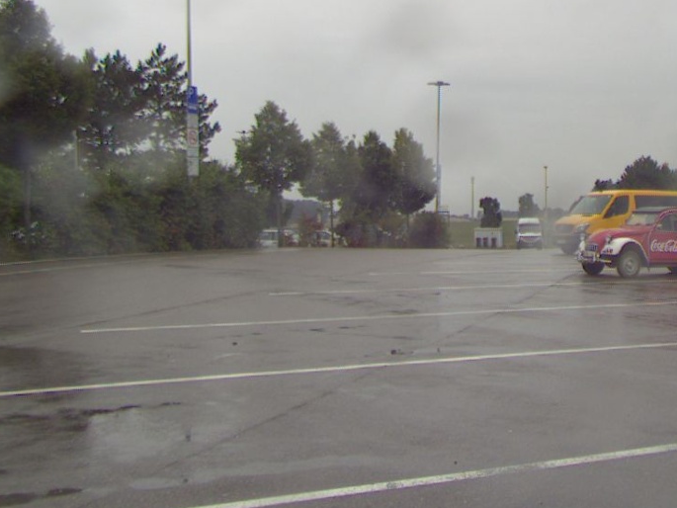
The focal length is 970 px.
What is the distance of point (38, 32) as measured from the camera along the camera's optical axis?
24880 millimetres

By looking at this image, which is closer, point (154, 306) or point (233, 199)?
point (154, 306)

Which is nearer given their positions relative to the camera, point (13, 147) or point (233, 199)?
point (13, 147)

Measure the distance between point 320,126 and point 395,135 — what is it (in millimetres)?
12209

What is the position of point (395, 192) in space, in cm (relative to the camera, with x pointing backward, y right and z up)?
(-5421, 326, 335)

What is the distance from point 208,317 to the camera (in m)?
12.3

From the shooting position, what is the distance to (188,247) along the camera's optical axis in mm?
31234

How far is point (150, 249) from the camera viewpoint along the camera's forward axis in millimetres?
29132

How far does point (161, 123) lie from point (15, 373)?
42.4 m

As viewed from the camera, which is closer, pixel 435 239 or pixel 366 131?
pixel 366 131

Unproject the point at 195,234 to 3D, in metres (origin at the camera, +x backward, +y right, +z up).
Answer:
(-31.54, -4.50, 0.60)

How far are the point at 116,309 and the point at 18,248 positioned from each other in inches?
498

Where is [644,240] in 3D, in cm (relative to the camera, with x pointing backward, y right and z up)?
(-2080, 671, 28)

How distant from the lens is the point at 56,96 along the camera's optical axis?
79.2ft

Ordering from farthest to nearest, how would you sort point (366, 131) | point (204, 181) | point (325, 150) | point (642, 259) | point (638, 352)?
point (366, 131) → point (325, 150) → point (204, 181) → point (642, 259) → point (638, 352)

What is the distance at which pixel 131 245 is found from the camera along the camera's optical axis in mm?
28309

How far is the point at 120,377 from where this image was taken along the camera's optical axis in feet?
27.4

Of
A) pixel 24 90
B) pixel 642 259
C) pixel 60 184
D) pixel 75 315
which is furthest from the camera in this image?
pixel 60 184

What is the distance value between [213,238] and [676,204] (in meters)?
16.8

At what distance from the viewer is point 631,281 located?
20485 mm

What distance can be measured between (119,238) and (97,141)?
31603mm

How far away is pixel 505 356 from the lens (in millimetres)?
9427

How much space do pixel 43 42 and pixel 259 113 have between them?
559 inches
